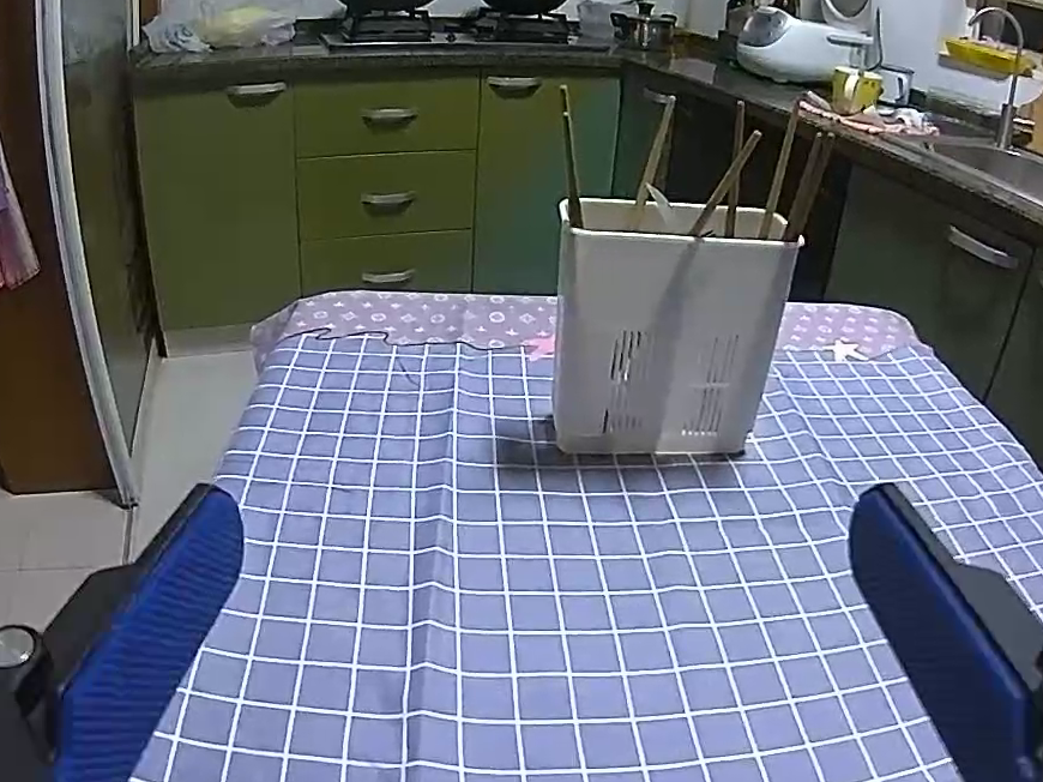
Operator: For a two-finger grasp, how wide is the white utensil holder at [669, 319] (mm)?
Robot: It measures about 138 mm.
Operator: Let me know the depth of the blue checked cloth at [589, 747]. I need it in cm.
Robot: Maybe 28.2 cm.
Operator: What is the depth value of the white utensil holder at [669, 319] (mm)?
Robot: 440 mm or so.
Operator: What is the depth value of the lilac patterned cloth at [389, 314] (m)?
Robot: Roughly 0.649 m.
